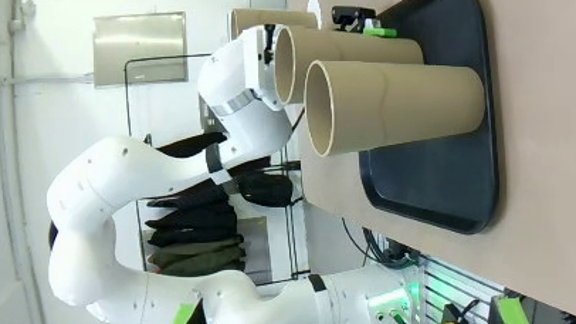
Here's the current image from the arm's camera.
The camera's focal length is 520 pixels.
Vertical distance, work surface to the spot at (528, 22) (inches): 0.0
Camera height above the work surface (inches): 11.6
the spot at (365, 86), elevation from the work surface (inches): 5.1
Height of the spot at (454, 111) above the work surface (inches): 1.5
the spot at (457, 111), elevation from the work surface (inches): 1.3
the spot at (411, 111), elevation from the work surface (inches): 3.4
